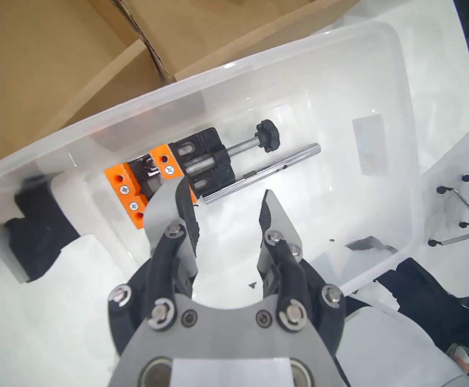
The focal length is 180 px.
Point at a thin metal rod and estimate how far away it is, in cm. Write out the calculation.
Location: (263, 169)
Endpoints: (204, 199), (320, 146)
Apparent size = √((320 - 204)² + (199 - 146)²) = 128 px
Actual size ≈ 15.4 cm
Depth = focal length × actual size / apparent size = 180 × 15.4 / 128 = 21.7 cm
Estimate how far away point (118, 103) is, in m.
0.14
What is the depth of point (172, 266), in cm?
7.3
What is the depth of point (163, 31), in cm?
16.2
